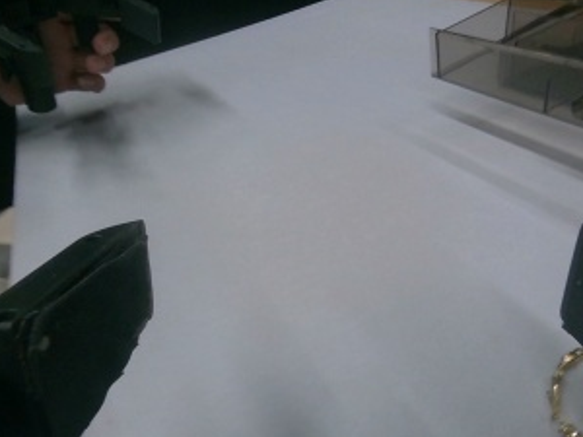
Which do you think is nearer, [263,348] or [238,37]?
[263,348]

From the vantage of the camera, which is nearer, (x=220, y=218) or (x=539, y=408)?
(x=539, y=408)

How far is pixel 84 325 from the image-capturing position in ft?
0.222

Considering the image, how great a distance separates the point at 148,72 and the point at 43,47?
15.9cm

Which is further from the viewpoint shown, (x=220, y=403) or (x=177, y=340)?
(x=177, y=340)

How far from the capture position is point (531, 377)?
138 millimetres

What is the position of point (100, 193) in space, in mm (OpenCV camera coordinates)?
(-129, -17, 292)

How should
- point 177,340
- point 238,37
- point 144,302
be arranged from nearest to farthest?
1. point 144,302
2. point 177,340
3. point 238,37

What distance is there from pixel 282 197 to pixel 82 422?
0.187 metres

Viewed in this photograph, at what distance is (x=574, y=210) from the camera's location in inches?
7.56

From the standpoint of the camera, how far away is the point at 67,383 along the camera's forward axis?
64 millimetres

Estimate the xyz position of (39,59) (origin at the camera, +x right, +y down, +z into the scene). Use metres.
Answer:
(-0.149, -0.095, 0.256)

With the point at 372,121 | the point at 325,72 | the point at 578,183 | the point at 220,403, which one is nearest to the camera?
the point at 220,403

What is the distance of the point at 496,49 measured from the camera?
0.206m

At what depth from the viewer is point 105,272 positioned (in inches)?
2.89

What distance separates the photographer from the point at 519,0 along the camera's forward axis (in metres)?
0.256

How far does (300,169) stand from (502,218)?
0.122 metres

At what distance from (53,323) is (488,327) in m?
0.146

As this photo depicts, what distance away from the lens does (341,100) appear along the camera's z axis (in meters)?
0.335

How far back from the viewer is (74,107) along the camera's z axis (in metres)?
0.442

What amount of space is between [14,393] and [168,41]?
58.9cm

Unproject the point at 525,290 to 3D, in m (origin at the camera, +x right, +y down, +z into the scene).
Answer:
(0.094, 0.029, 0.164)

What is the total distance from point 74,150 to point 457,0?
0.448 meters
